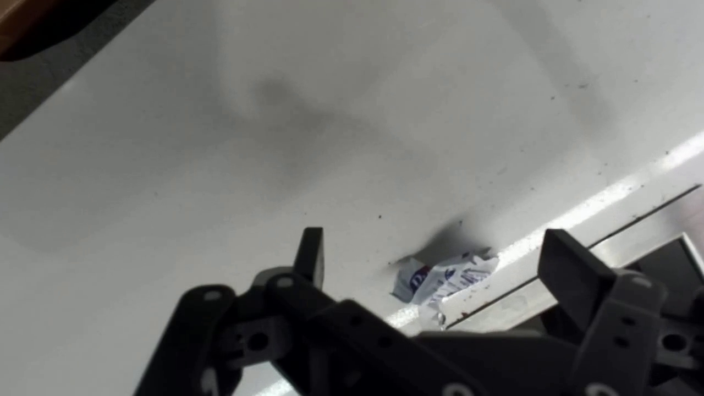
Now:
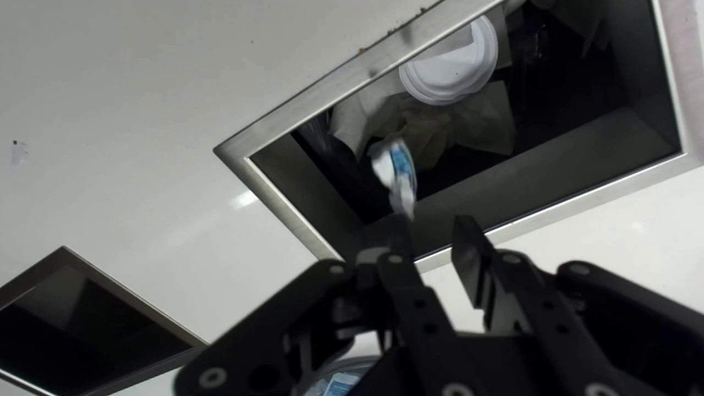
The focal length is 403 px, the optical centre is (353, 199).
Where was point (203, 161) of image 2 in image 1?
out of view
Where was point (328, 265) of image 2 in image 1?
on the gripper
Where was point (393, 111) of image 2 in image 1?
hidden
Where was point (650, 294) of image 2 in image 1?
on the gripper
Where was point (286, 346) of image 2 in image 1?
on the gripper
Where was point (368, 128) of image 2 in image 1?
hidden
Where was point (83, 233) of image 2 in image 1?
out of view
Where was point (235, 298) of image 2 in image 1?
out of view
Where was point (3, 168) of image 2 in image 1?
out of view
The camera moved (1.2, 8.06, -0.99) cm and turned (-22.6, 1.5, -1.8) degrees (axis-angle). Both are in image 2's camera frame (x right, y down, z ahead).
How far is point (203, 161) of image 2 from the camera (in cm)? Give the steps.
Same point in image 1: out of view, so can't triangulate
Depth by eye ≈ 29.5 cm
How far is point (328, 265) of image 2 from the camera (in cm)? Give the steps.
Same point in image 1: it moves with the camera, so can't triangulate
Depth by eye ≈ 12.0 cm
